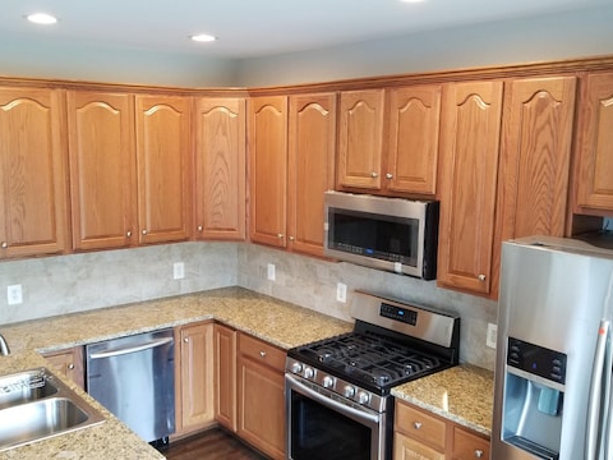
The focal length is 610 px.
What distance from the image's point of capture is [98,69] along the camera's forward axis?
378cm

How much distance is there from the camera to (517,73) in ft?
8.26

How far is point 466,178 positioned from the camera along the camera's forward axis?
274 centimetres

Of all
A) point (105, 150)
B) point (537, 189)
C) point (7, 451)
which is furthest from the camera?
point (105, 150)

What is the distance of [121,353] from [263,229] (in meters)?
1.14

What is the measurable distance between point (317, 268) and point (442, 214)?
1332 mm

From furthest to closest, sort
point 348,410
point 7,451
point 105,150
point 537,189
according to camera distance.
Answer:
point 105,150
point 348,410
point 537,189
point 7,451

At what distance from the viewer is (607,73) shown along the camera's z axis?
2.24 metres

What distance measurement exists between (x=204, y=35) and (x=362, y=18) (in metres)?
0.93

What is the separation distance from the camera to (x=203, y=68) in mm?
4239

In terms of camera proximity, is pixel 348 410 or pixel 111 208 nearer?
pixel 348 410

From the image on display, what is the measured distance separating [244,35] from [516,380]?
219 centimetres

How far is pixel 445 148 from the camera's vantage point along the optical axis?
2.80 meters

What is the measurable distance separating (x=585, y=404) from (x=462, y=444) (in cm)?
68

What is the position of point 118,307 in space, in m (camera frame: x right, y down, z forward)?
(-1.26, 0.52, 4.03)

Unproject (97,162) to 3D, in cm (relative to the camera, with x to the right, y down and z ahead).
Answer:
(-122, -39, 351)

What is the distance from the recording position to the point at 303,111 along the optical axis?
3.50 m

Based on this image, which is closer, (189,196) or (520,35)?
(520,35)

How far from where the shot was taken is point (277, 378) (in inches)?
138

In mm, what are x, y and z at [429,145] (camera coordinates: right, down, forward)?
(575, -397, 2869)

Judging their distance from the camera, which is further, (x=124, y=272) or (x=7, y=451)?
(x=124, y=272)

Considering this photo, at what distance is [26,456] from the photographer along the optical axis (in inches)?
76.8

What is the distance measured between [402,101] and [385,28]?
0.43 m
